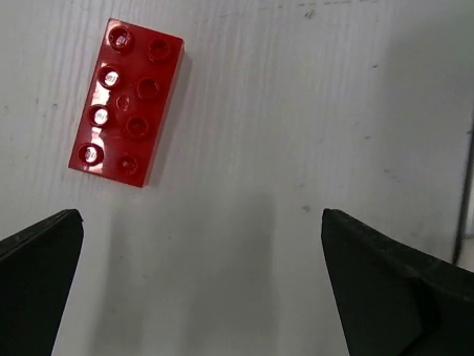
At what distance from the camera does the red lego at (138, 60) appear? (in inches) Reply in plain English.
The red lego at (138, 60) sits 6.3in from the camera.
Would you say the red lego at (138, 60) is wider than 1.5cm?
Yes
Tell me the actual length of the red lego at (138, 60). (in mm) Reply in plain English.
Measured along its longest side, the red lego at (138, 60) is about 60mm.
